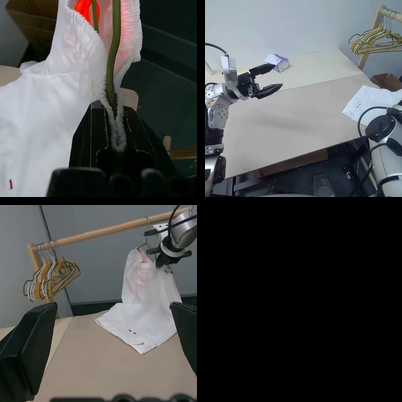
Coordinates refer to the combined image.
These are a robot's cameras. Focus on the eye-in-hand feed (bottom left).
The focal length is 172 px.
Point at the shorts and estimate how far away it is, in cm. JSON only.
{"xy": [144, 307], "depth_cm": 61.6}
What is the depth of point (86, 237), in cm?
61.9
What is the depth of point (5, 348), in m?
0.061
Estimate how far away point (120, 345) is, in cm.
47.9
